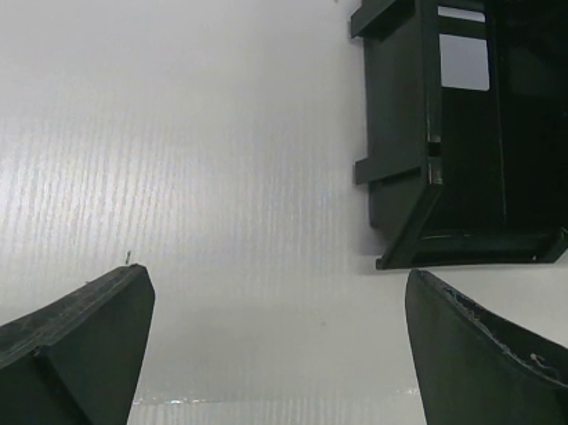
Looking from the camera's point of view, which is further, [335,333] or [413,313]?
[335,333]

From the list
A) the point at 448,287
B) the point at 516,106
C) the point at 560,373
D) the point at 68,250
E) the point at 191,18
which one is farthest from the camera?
the point at 516,106

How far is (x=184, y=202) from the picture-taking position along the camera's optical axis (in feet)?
0.943

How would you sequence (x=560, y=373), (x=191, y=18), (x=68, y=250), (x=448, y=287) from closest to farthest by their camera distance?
(x=560, y=373) < (x=448, y=287) < (x=68, y=250) < (x=191, y=18)

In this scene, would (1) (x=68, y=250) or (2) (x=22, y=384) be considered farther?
(1) (x=68, y=250)

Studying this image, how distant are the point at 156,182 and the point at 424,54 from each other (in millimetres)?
148

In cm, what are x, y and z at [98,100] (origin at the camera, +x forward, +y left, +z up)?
(27.9, 9.5, 5.8)

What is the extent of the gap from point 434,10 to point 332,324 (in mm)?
174

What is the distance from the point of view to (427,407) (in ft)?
0.396

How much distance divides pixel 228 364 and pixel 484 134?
0.710 ft

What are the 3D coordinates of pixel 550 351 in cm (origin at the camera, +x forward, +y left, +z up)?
(8.6, -4.3, -2.2)

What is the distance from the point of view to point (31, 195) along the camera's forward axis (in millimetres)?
265

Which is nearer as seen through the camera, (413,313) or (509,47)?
(413,313)

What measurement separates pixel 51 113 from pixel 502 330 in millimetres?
244

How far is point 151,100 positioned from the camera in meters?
0.287

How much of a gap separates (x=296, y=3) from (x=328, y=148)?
0.088 metres

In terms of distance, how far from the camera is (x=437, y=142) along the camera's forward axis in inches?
9.78

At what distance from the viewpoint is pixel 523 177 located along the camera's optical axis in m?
0.337

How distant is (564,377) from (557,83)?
11.21 inches

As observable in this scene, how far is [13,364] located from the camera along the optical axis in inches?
3.13

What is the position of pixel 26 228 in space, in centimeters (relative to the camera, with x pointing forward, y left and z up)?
(26.3, 12.5, -0.8)

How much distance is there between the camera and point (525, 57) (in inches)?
13.18

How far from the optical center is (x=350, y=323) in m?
0.311
